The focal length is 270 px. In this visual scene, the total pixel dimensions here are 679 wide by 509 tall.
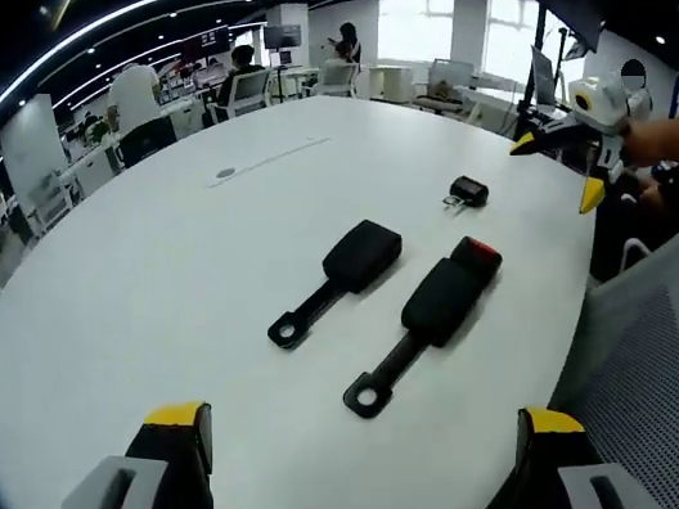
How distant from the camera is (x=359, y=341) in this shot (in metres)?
0.218

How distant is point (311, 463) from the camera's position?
0.472ft

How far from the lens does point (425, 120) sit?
2.359 ft

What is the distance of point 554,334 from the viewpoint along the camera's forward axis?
0.201 meters

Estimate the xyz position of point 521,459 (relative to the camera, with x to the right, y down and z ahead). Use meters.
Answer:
(0.063, 0.071, 0.060)

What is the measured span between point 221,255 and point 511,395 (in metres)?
0.331

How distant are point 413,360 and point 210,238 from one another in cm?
28.5

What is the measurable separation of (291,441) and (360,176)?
1.241 feet

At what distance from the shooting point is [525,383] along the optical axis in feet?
0.563

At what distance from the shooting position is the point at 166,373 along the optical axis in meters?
0.190

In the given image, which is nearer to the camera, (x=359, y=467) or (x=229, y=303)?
(x=359, y=467)

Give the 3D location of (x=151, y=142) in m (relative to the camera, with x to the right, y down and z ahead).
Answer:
(-1.462, -0.896, 1.616)

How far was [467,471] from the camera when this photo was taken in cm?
12.9

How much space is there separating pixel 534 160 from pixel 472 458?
27.16 inches

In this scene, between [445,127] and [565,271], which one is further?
[445,127]

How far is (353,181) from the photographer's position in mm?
415

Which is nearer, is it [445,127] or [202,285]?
[202,285]

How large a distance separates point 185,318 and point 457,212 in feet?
1.164

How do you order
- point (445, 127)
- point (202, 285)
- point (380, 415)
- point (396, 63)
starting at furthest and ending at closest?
point (396, 63)
point (445, 127)
point (202, 285)
point (380, 415)

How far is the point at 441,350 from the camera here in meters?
0.205

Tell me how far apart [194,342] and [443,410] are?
0.220 meters

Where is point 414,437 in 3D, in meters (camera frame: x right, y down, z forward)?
(0.051, 0.127, 0.154)

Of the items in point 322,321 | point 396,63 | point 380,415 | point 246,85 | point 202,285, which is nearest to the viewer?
point 380,415
